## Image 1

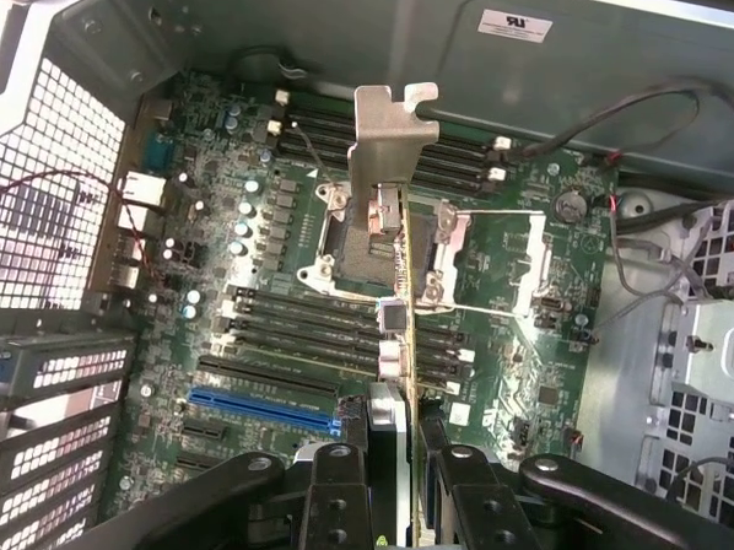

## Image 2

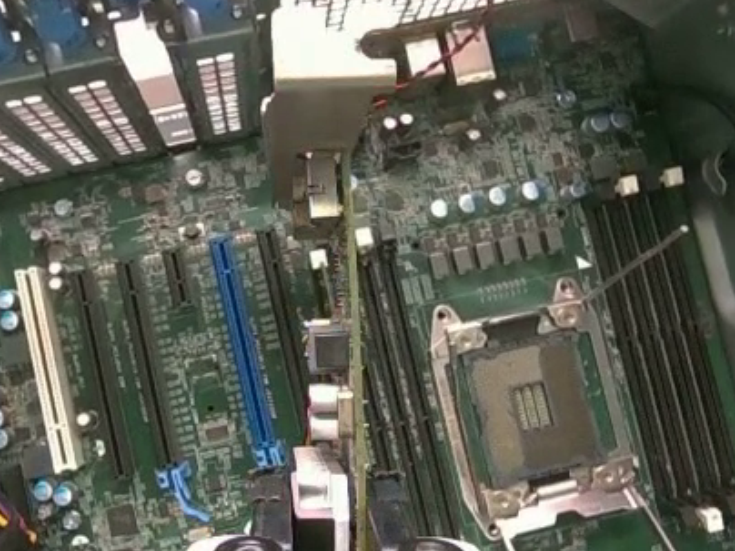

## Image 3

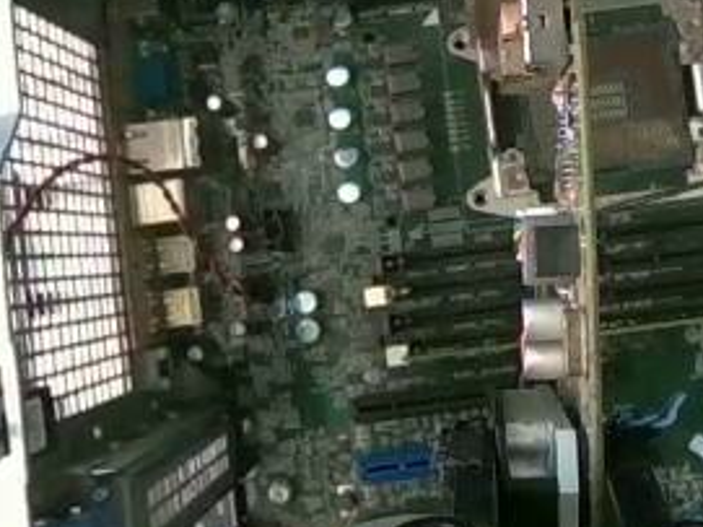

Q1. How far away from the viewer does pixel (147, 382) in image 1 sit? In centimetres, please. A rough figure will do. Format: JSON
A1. {"result_cm": 30}

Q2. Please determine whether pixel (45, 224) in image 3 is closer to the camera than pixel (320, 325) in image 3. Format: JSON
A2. {"result": true}

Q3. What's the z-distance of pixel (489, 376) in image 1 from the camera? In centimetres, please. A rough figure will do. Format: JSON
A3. {"result_cm": 31}

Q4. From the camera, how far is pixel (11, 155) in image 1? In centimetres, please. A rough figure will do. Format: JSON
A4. {"result_cm": 20}

